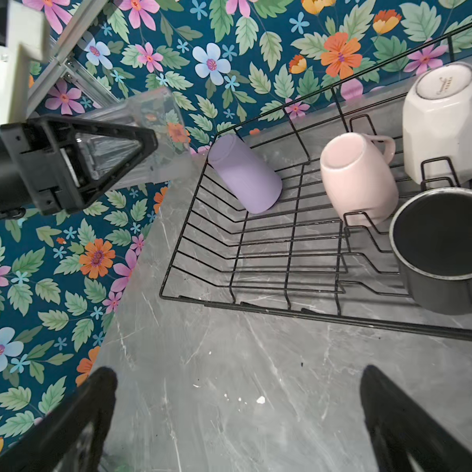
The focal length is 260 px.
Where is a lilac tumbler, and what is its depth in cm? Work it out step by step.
Location: (254, 184)
Endpoints: (214, 144), (273, 204)
Size in the image = √((273 − 214)² + (204 − 144)²) = 84 px
Real size ≈ 14.4 cm
Distance from the camera = focal length × real size ÷ size in the image = 260 × 14.4 ÷ 84 = 44.6 cm
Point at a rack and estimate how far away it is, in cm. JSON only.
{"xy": [286, 261], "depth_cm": 44.7}
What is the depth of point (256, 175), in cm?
45.0
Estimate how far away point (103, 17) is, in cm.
56.8
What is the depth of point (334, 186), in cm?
32.1
